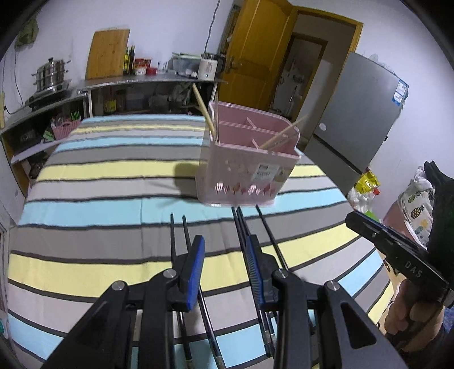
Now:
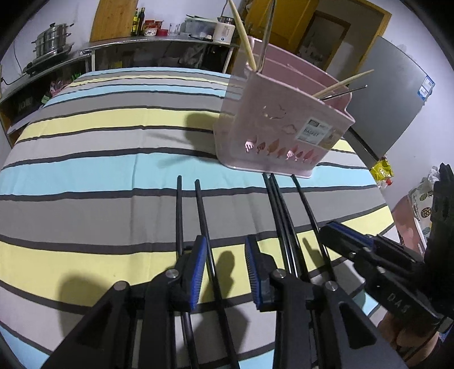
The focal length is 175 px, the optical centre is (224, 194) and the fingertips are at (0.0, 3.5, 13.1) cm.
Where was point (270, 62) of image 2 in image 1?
[227, 127]
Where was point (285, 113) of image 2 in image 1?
[240, 165]
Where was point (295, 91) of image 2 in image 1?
[243, 150]
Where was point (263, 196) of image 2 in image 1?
[231, 224]
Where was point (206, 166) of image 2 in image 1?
[190, 206]
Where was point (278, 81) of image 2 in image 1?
[230, 145]
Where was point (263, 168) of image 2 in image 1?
[232, 203]
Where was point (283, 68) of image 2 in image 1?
[237, 128]
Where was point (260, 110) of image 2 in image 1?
[222, 165]
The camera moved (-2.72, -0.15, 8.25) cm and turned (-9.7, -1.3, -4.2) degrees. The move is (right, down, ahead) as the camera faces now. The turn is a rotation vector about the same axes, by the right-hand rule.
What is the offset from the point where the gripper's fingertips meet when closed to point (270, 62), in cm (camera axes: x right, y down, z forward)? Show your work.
In image 1: (227, 127)
Lens distortion: too large to triangulate
Depth by eye: about 13.7 cm
Right of the camera: about 4.7 cm
Down from the camera: about -13.5 cm
Offset = (right, down, depth) - fingertips = (4.7, -13.5, 13.7) - (0.0, 3.5, 13.1) = (4.7, -17.0, 0.6) cm
Between the fingers? no
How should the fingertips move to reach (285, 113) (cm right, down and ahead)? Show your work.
In image 1: (240, 165)
Lens distortion: too large to triangulate
Depth by eye: about 14.7 cm
Right of the camera: about 5.9 cm
Down from the camera: about -7.7 cm
Offset = (right, down, depth) - fingertips = (5.9, -7.7, 14.7) - (0.0, 3.5, 13.1) = (5.9, -11.2, 1.6) cm
Between the fingers? no
